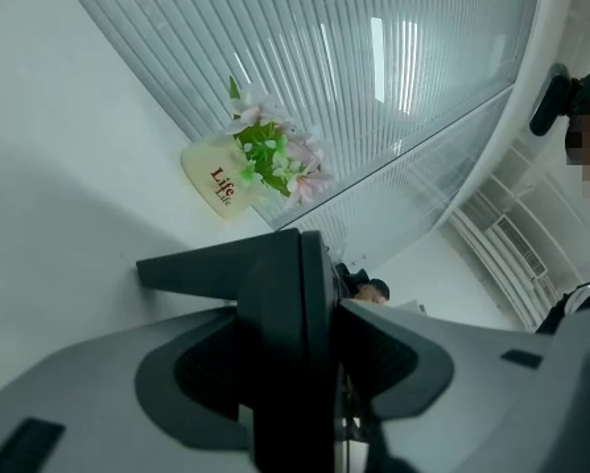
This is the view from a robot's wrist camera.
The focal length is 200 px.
Is point (399, 216) nearer to the point the photo was taken from than point (382, 278)? -> yes
Is point (243, 42) nearer to the point the photo was taken from than point (408, 186)? -> yes
Is point (279, 132) nearer to the point the photo was taken from than point (119, 259)? -> no
How far does point (265, 221) lie from the point of view of this shot? -> about 659 mm
In three-dimensional space, how far apart are point (279, 132) and point (243, 42)? -> about 210 mm
